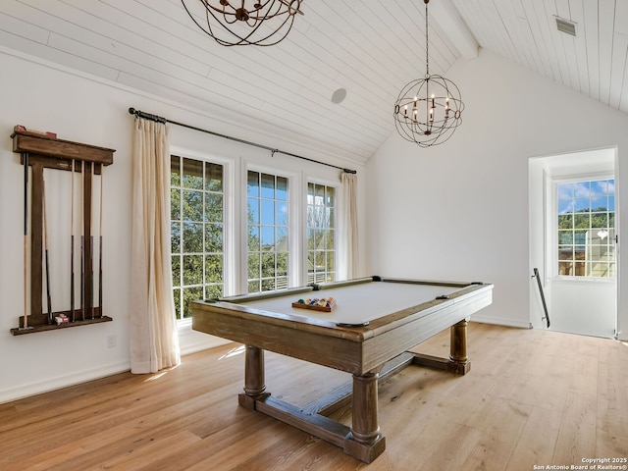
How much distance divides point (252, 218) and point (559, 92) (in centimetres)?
421

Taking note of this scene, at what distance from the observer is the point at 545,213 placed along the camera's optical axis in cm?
575

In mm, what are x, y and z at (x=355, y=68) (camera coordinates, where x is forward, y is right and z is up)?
(4496, 519, 2081)

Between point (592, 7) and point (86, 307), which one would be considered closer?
point (592, 7)

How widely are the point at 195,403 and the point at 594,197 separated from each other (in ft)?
20.5

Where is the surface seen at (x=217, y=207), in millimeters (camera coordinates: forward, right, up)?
(4184, -1119, 324)

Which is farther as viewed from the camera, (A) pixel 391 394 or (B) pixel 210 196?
(B) pixel 210 196

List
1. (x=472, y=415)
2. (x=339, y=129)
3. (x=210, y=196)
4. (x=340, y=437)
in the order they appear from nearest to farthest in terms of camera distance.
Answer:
(x=340, y=437)
(x=472, y=415)
(x=210, y=196)
(x=339, y=129)

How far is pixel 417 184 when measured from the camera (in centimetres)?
582

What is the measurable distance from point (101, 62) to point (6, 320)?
7.19ft

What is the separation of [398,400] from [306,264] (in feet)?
8.94

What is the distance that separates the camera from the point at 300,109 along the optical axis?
460cm

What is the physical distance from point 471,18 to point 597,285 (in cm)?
434

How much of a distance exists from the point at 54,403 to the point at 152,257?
130 cm

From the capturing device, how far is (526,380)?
3057mm

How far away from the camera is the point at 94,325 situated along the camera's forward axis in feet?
10.2

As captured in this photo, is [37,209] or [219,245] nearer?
[37,209]

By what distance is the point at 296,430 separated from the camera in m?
2.26

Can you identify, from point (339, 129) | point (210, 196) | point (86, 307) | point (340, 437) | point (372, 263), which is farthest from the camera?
point (372, 263)

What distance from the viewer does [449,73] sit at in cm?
547

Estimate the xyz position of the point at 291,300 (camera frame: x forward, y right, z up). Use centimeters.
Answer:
(271, -17, -49)

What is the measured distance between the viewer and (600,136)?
14.3 feet

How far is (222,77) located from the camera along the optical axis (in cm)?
369
